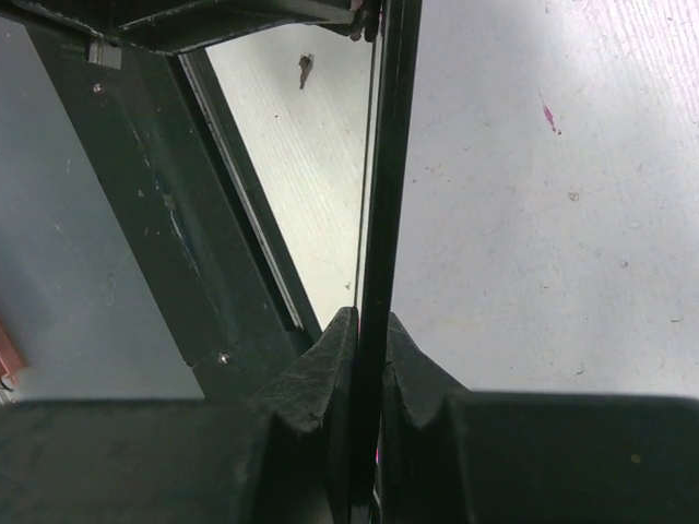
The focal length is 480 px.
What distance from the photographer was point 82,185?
1.451 ft

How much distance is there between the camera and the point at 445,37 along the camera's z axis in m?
0.25

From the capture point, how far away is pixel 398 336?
0.12 m

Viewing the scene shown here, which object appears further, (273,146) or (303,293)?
(303,293)

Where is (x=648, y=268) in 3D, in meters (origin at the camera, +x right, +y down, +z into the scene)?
(0.151, 0.003, 0.230)

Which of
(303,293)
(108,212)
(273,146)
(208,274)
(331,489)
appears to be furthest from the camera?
(108,212)

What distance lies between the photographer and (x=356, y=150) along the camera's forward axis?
0.29 metres

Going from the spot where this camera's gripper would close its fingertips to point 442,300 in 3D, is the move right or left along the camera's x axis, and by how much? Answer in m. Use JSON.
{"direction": "right", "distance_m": 0.054}

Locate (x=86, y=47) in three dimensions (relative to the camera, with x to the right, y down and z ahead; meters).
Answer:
(-0.086, -0.070, 0.159)

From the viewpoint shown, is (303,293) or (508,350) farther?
(303,293)

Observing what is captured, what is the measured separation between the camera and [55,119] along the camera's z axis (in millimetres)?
432

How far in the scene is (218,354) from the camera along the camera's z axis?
0.42 metres

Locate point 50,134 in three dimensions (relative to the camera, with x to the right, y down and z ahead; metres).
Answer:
(-0.272, -0.116, 0.444)

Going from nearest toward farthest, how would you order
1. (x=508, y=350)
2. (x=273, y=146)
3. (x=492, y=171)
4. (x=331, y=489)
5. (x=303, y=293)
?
(x=331, y=489)
(x=492, y=171)
(x=508, y=350)
(x=273, y=146)
(x=303, y=293)

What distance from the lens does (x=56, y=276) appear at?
1.696 ft

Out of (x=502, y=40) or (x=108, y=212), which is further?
(x=108, y=212)

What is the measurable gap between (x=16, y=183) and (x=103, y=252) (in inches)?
5.31

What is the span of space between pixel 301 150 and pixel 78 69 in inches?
8.72

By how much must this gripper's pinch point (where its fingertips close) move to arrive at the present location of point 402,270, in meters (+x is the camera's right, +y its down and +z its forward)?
(0.029, -0.013, 0.154)

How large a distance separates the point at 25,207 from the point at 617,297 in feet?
1.80

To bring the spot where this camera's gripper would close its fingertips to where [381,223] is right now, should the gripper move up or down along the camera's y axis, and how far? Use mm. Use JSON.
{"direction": "up", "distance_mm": 25}

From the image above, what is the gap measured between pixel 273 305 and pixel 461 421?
0.34 meters

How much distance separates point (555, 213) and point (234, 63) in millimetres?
228

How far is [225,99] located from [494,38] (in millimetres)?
188

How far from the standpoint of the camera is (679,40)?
196mm

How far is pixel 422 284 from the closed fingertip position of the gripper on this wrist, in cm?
15.5

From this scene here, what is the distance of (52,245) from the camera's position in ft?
1.64
